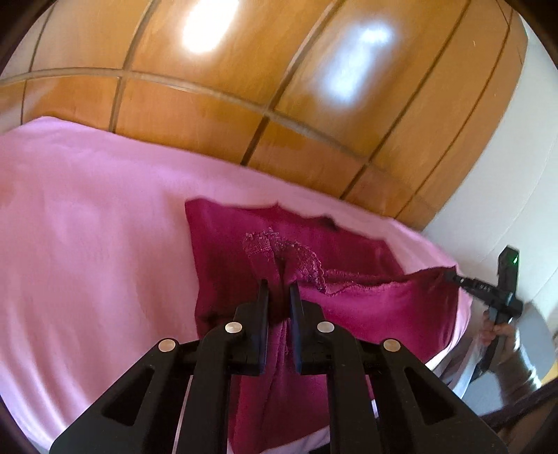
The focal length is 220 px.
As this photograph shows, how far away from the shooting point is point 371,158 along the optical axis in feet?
2.18

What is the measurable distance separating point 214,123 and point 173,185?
22.9cm

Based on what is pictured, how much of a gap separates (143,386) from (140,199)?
0.28m

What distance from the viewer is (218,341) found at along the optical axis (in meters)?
0.07

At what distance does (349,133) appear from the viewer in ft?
1.89

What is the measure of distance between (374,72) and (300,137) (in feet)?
1.00

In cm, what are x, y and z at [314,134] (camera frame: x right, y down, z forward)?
(9.7, -27.1, 55.0)

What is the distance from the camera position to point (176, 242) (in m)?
0.24

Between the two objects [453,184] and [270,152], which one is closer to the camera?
[270,152]

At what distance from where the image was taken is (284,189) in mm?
523

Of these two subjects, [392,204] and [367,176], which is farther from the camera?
[392,204]

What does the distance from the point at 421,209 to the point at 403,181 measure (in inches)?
12.68

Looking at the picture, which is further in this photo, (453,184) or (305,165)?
(453,184)

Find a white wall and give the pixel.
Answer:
[516, 157]

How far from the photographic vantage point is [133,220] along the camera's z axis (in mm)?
221

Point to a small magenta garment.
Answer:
(366, 307)

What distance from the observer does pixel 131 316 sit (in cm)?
14.7

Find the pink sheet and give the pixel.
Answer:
[87, 216]

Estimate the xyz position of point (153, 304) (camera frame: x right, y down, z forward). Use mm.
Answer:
(-119, 69, 169)

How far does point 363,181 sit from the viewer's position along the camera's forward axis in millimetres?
729

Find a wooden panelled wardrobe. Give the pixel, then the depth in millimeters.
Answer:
(279,87), 430 millimeters
